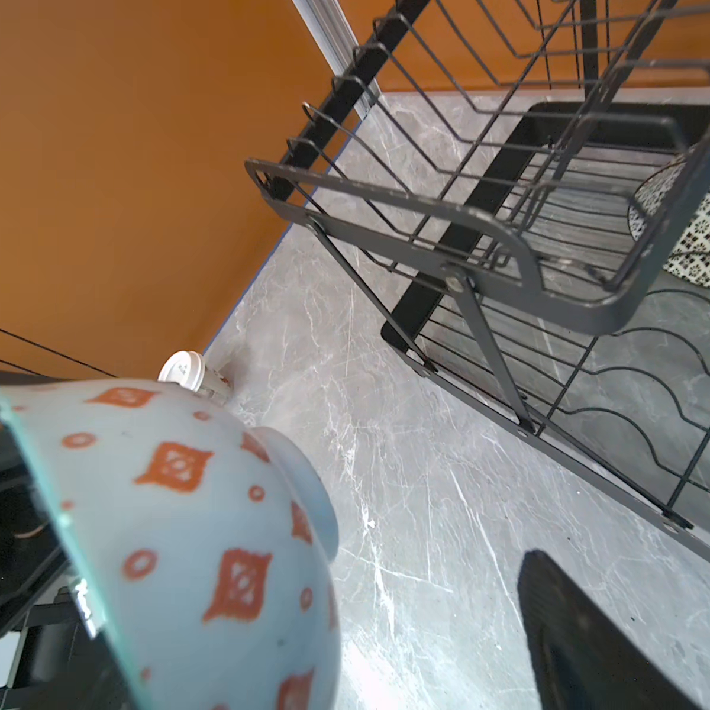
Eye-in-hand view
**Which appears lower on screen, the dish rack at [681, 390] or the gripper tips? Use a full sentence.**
In the frame, the gripper tips appear lower than the dish rack at [681, 390].

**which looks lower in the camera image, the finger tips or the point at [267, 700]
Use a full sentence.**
The point at [267, 700] is lower in the camera image.

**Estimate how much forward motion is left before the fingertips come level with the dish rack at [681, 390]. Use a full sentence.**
The dish rack at [681, 390] lies ahead of the gripper tips, along the gripper axis, by 0.187 m.

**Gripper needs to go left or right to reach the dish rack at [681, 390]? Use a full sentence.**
The dish rack at [681, 390] is positioned to the gripper's right.

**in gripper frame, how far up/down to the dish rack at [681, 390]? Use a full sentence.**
The up/down offset of the dish rack at [681, 390] from the tool axis, in the gripper frame, is 0.076 m down.

